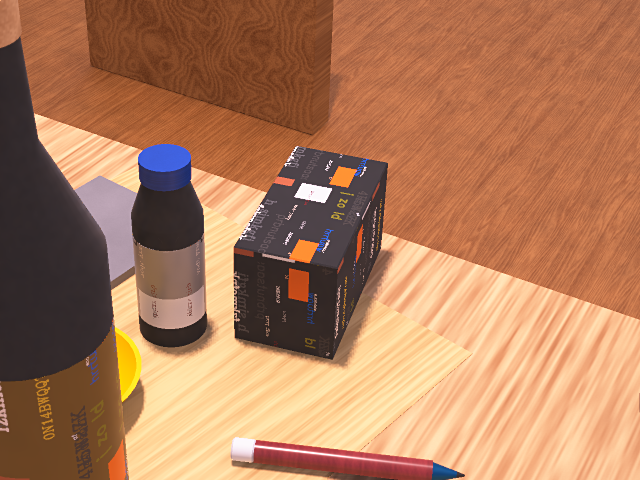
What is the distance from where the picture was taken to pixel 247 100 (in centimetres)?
215.3

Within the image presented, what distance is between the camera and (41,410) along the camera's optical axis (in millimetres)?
464

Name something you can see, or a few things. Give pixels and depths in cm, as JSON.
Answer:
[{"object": "box", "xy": [309, 252], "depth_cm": 66.1}]

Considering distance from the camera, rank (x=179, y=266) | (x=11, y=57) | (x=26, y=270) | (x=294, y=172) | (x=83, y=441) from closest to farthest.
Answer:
(x=11, y=57) < (x=26, y=270) < (x=83, y=441) < (x=179, y=266) < (x=294, y=172)

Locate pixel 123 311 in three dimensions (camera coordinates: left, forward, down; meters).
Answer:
(0.126, 0.723, 0.046)

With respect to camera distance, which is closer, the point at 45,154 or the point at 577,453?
the point at 45,154

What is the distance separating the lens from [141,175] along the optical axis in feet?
2.09

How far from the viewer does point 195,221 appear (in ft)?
2.14

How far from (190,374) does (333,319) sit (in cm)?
9.2

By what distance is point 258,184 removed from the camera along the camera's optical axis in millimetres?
1980

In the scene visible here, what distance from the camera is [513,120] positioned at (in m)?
2.20

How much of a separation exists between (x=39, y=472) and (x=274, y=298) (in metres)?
0.22

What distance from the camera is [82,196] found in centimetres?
81.5

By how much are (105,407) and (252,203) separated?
35.5 centimetres

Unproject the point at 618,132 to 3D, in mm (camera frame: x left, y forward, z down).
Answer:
(-576, 2173, -207)

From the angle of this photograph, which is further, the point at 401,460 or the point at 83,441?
the point at 401,460

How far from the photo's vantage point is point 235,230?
0.80m

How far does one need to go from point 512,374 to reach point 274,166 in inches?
54.07
